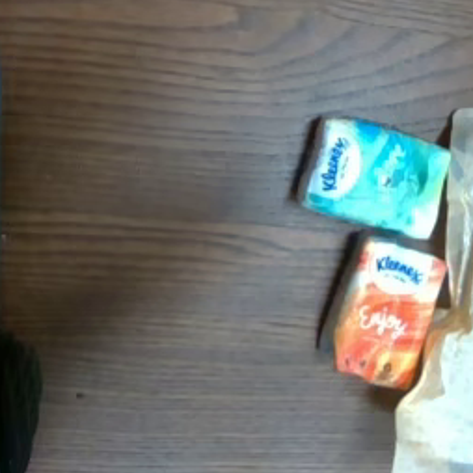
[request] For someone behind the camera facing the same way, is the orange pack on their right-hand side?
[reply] yes
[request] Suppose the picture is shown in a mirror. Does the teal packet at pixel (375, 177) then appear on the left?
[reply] yes
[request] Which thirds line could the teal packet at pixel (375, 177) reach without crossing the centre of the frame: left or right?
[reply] right
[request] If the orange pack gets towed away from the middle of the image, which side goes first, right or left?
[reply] right
